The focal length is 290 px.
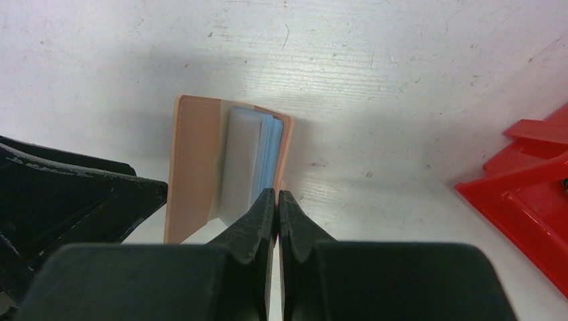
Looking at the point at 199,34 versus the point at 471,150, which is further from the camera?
the point at 199,34

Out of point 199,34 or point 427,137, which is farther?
point 199,34

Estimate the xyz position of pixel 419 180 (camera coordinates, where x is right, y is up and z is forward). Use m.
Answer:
(0.106, -0.016, 0.222)

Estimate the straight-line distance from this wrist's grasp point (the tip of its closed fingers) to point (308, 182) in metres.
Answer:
0.097

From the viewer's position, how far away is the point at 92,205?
14.9 centimetres

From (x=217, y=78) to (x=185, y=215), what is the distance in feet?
0.380

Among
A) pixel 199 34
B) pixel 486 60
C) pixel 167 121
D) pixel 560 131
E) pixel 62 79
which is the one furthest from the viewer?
pixel 62 79

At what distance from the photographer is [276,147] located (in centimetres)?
19.8

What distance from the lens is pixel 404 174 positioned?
0.734ft

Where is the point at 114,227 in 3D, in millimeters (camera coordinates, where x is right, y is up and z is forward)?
(-92, -37, 159)

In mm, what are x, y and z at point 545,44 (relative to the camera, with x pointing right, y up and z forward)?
(173, 76, 189)

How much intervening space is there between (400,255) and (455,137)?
0.213 m

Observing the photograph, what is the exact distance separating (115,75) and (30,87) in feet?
0.350

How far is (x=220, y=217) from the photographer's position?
0.806ft

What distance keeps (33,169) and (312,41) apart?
0.624ft

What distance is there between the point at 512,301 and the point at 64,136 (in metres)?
0.429

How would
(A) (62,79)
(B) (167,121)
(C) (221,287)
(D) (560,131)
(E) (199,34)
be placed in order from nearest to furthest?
(C) (221,287)
(D) (560,131)
(E) (199,34)
(B) (167,121)
(A) (62,79)

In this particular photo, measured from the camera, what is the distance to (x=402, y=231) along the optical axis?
231mm

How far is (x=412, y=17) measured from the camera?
20.4 centimetres

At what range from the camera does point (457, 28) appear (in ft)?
0.652

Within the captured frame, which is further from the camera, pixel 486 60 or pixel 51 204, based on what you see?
pixel 486 60

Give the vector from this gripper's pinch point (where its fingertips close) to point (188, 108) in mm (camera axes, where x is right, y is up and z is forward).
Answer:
(-59, 53, 44)

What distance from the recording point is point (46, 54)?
284mm

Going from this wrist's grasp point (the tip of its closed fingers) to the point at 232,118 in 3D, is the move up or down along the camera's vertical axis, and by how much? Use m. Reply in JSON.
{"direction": "up", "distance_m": 0.050}

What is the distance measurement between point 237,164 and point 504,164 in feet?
0.594

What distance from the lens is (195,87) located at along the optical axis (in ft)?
0.830

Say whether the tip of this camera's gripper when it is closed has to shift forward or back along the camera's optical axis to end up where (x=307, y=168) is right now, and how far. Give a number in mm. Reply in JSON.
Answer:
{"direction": "forward", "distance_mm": 92}
